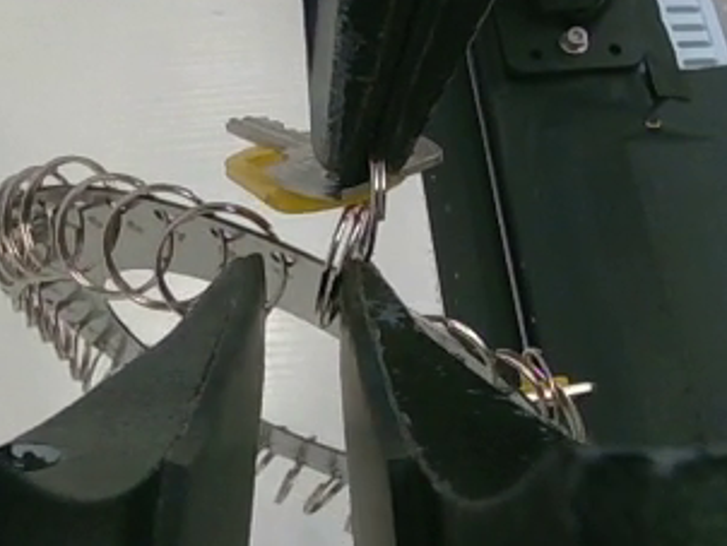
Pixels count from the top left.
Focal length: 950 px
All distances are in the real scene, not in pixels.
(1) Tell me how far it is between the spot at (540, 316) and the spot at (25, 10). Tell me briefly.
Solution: Just about 287 mm.
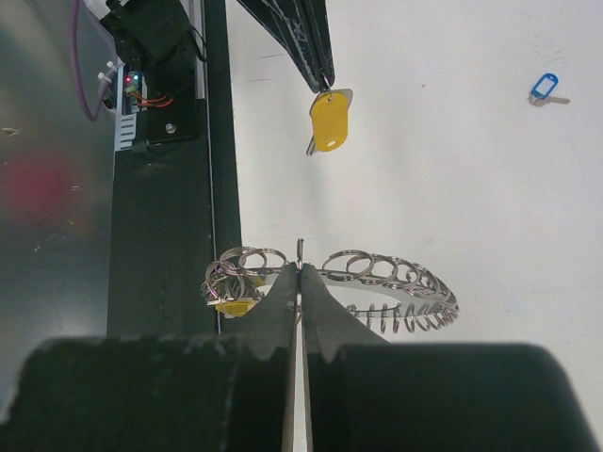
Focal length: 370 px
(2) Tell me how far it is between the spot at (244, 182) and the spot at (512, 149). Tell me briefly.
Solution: Just about 356 mm.
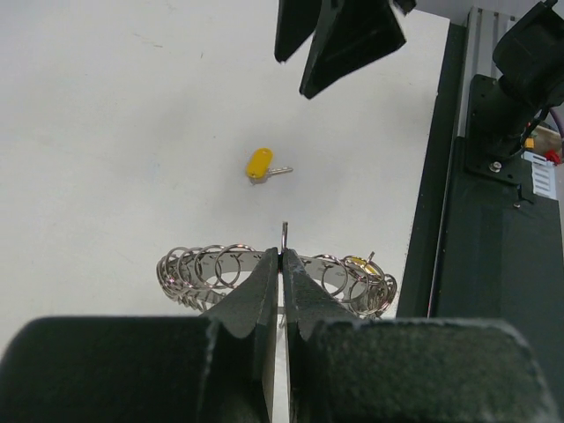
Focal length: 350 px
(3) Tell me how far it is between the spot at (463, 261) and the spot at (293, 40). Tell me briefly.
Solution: Just about 284 mm.
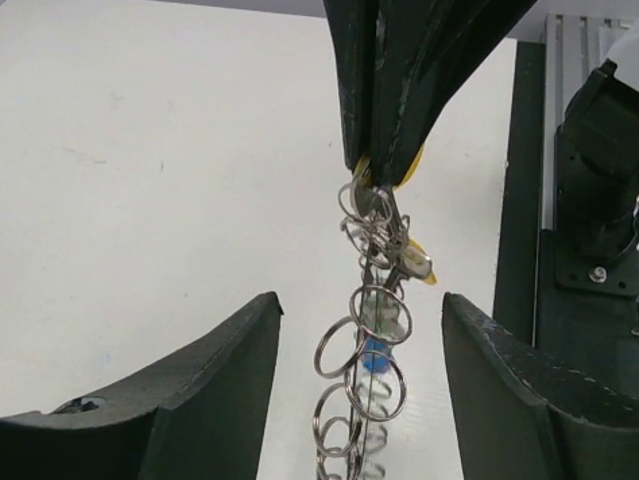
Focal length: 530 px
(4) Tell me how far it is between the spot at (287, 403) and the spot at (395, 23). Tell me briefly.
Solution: Just about 339 mm.
